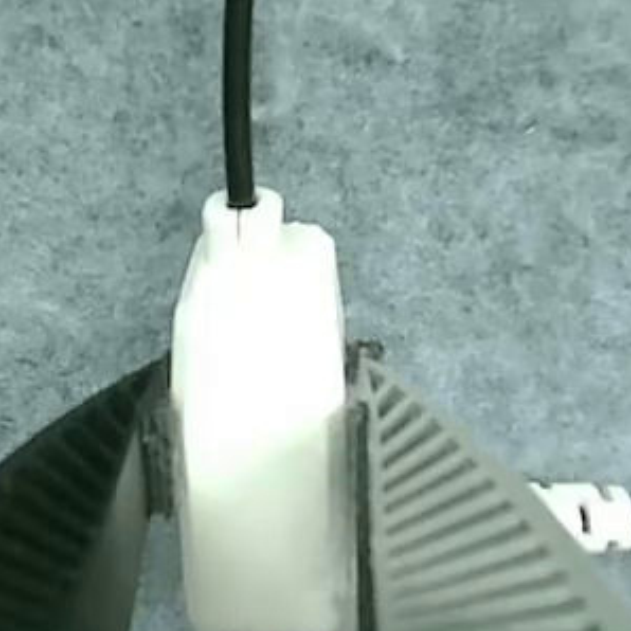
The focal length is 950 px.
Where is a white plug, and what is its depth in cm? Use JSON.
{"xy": [257, 337], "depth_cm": 11.4}
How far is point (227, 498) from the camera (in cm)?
11.7
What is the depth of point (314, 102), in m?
0.120
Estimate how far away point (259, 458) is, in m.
0.115
